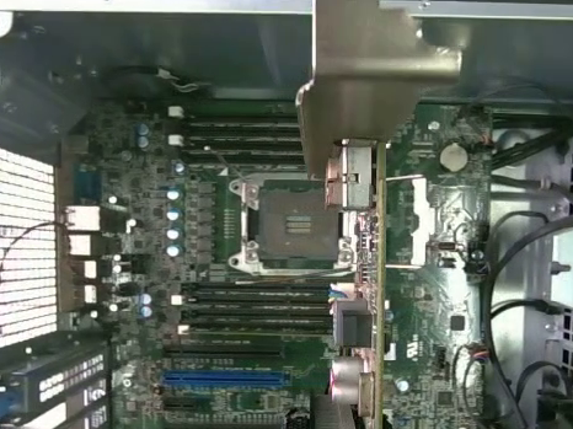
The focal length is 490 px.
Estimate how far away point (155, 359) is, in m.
0.368
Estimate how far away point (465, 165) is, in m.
0.357
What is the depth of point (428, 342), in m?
0.366
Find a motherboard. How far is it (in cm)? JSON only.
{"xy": [231, 268], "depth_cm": 36.2}
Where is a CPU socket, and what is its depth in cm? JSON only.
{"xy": [294, 235], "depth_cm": 35.9}
